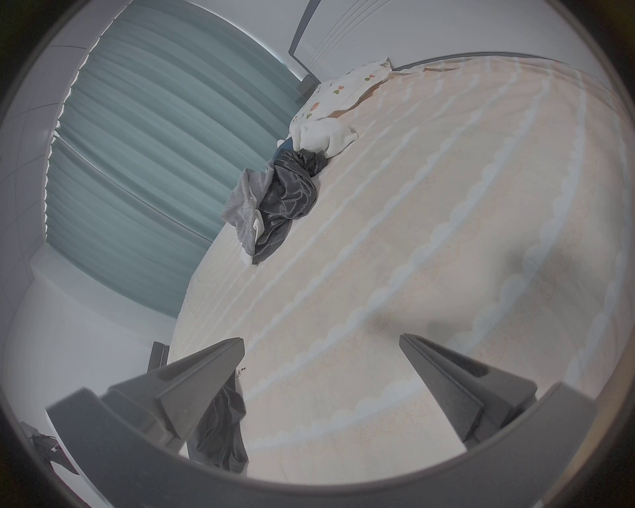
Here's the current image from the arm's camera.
### Estimate the distance between the camera and the spot at pixel <311, 398>.
14.5 centimeters from the camera.

### Please give distance of the spot at pixel <448, 274> from the spot at pixel <336, 186>.
24.8 centimeters or so.

### How far is the spot at pixel <202, 297> beyond the spot at pixel <453, 342> as seen from the camera?
Roughly 59.4 centimeters.

### What's the depth to the spot at pixel <448, 274>?
About 11.8 centimeters.

### If I'm looking through this camera, how far away is the spot at pixel <229, 191>?
It's about 143.0 centimeters away.

